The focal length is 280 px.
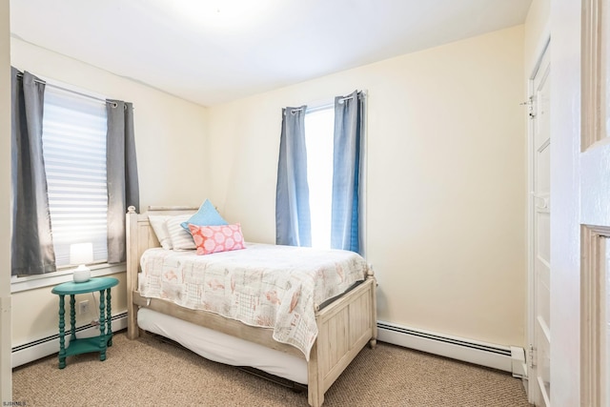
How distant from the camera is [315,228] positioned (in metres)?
2.84

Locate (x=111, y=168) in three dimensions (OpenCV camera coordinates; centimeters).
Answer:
(-181, -33, 260)

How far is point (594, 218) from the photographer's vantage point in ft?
1.43

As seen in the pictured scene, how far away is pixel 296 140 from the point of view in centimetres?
289

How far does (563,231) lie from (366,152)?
207cm

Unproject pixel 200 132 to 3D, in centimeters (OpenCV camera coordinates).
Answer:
(-134, -90, 355)

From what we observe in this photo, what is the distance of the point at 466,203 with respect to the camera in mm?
2150

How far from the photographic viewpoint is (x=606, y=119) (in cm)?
42

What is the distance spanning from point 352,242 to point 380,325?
765 millimetres

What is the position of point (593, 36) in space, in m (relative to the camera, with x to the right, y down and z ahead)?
(0.46, -0.27, 0.45)

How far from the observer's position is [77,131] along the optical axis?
2447mm

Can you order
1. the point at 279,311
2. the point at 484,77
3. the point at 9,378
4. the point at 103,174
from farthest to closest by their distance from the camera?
the point at 103,174, the point at 484,77, the point at 279,311, the point at 9,378

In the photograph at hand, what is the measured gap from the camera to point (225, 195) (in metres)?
3.51

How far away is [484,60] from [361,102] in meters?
0.96

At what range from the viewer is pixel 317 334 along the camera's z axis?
1560 millimetres

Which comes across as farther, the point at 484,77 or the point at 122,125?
the point at 122,125

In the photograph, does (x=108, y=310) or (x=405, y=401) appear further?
(x=108, y=310)

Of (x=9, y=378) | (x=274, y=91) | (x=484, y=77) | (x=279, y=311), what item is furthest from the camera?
(x=274, y=91)

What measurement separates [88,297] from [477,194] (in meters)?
3.40

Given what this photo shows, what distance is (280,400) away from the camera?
1.71 meters

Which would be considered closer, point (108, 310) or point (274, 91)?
point (108, 310)

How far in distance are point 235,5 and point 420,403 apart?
107 inches

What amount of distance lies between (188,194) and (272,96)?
1.54 m
